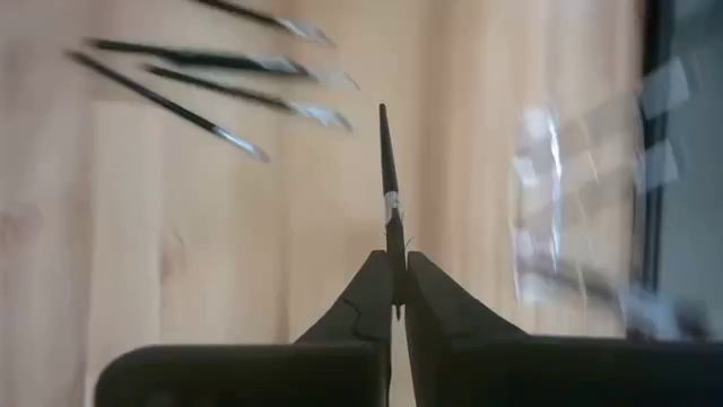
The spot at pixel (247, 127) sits 28 cm from the camera.
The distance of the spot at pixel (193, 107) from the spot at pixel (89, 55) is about 7 cm.
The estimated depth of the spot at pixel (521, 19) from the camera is 35 cm.
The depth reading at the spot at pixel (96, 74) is 25 cm.
